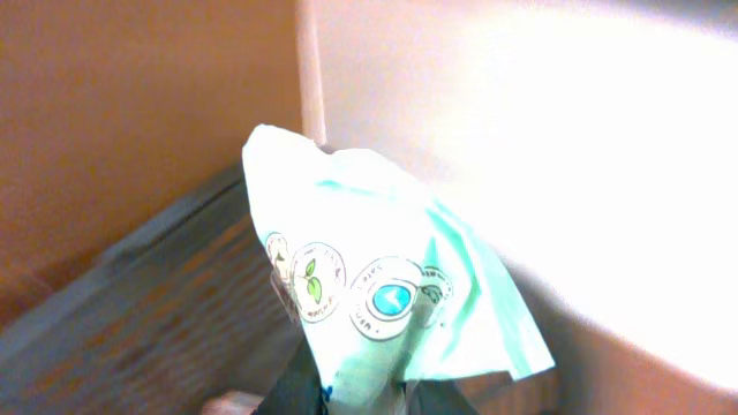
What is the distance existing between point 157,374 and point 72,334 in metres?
0.109

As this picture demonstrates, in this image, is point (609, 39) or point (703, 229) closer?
point (609, 39)

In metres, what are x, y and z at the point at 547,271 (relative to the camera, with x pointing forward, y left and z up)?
(0.556, -0.262, -0.094)

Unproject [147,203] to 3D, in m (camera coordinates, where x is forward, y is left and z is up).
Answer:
(0.429, 0.258, 0.006)

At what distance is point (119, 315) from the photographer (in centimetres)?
25.9

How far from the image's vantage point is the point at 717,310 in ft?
1.486

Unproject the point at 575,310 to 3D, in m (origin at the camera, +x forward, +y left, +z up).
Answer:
(0.573, -0.315, -0.158)

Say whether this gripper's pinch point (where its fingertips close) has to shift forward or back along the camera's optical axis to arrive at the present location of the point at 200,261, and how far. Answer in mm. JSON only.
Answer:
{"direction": "forward", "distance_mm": 208}

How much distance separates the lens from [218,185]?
0.965ft

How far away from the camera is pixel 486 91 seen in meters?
0.443

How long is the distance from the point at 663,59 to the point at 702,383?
47.3 cm

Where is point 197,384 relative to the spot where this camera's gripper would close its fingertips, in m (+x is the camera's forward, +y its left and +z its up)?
(0.284, 0.176, -0.146)

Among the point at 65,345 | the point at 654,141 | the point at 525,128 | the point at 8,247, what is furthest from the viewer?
the point at 525,128

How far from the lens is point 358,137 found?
0.596 metres

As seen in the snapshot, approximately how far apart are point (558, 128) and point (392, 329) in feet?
1.374

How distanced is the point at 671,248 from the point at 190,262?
517 mm

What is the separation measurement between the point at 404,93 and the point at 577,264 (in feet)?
1.106

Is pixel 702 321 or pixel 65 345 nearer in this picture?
pixel 65 345

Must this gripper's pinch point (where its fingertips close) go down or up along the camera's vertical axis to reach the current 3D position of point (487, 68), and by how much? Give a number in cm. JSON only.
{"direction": "up", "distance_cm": 19.4}

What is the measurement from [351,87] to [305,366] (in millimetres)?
518

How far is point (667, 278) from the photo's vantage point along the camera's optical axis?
18.23 inches

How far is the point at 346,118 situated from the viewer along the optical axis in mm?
583

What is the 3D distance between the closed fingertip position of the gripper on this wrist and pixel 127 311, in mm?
244

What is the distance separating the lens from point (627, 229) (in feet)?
1.482

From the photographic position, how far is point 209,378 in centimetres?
39.1

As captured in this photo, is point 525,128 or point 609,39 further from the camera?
point 525,128

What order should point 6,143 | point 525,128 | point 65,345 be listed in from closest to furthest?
point 65,345, point 6,143, point 525,128
